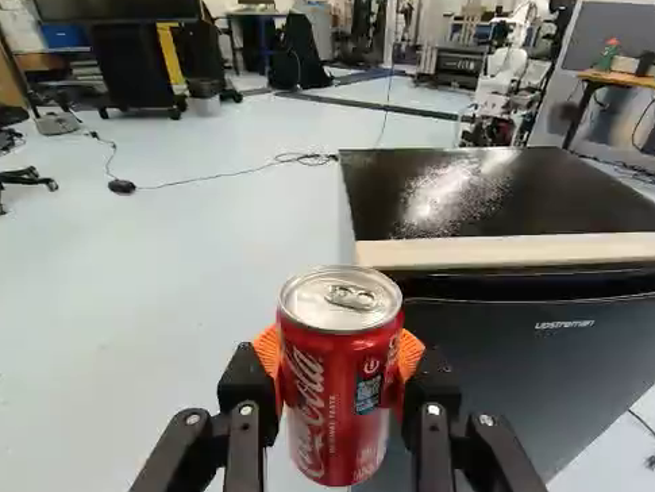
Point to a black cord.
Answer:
(210, 176)

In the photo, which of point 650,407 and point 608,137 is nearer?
point 650,407

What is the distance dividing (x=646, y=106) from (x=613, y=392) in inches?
130.94

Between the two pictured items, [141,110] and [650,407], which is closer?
[650,407]

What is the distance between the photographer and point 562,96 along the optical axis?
9.524ft

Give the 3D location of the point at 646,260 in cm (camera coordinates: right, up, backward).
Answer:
(37.3, -1.6, -35.7)

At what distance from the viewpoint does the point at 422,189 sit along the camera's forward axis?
1.691 feet

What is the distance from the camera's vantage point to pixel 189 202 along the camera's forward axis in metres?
2.248

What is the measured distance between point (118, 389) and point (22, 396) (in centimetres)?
30.7

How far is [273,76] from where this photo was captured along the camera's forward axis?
5628mm

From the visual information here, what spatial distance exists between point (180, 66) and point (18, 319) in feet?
13.521

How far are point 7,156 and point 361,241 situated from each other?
4035mm

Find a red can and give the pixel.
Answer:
(342, 392)

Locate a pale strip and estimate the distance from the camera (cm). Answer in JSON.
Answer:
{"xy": [532, 250], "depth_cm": 36.8}

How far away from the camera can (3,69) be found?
405.9cm

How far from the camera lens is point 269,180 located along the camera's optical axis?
8.384 ft

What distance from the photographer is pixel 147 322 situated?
1330 millimetres

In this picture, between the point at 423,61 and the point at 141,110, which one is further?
the point at 423,61

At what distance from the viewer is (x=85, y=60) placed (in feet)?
14.709

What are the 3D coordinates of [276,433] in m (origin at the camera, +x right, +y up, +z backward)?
(-0.022, -0.080, -0.133)
